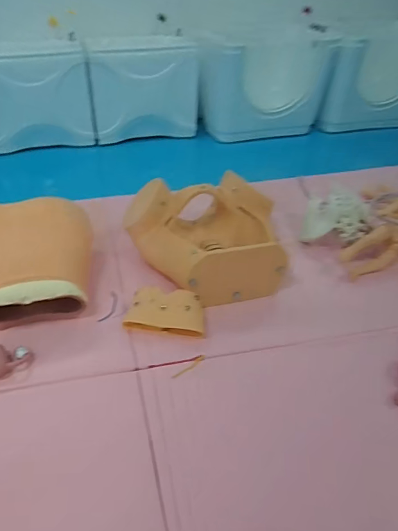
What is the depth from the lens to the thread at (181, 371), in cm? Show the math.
Edge pixels: (143, 369), (205, 356)
Real span parallel to the image plane ~ 13.6 cm
Apparent span = sqrt((205 - 143)**2 + (369 - 356)**2) = 63 px
Focal length ~ 410 px
Depth = focal length * real span / apparent span = 410 * 13.6 / 63 = 88.5 cm
